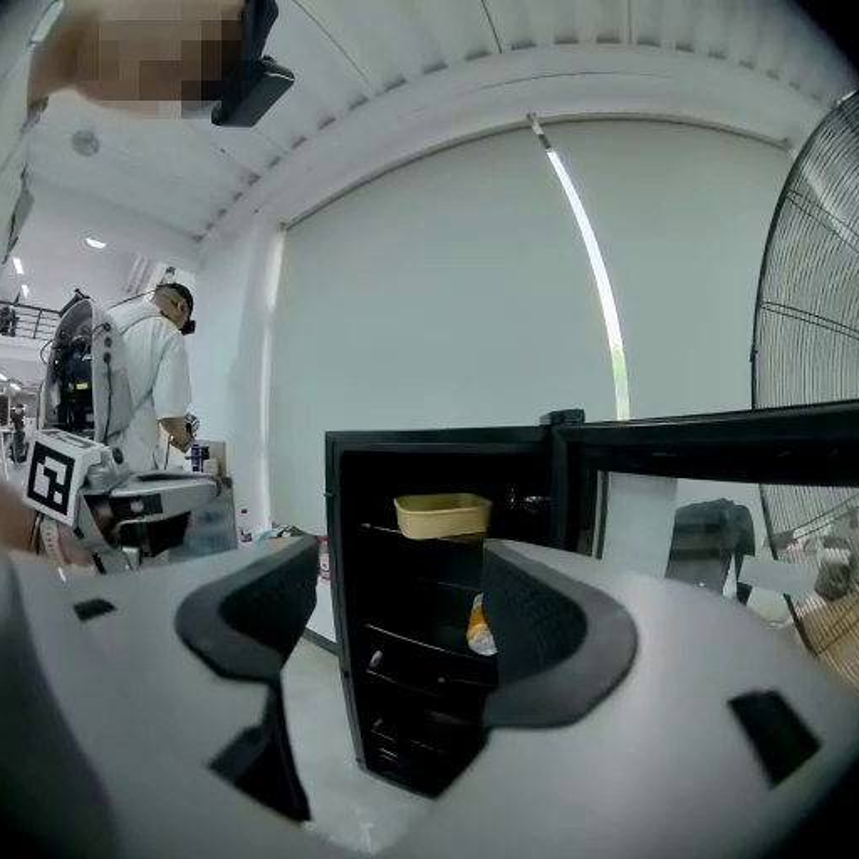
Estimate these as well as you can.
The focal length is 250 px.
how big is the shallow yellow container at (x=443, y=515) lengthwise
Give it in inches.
Around 6.1in.
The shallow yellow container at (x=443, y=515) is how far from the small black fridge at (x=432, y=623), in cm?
Around 41.8cm.
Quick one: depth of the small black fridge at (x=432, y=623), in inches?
Around 21.9in.
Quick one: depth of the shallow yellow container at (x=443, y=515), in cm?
Around 37.7cm.
